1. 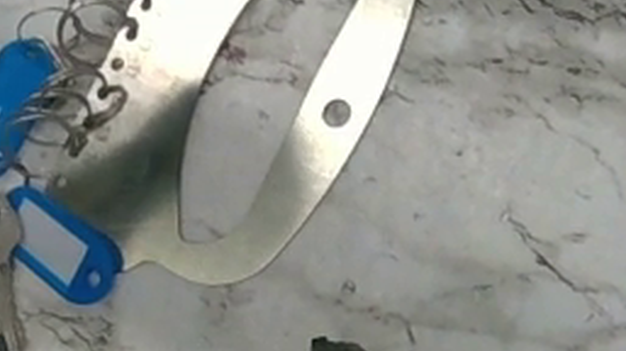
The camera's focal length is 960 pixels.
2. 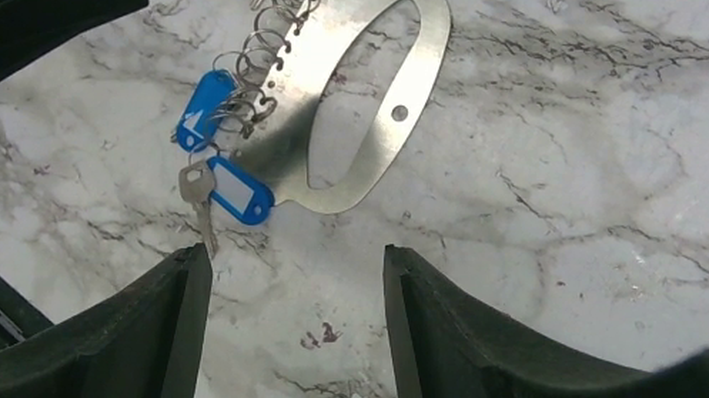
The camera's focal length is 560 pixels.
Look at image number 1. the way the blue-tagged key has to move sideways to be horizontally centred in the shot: right.
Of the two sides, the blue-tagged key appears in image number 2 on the left.
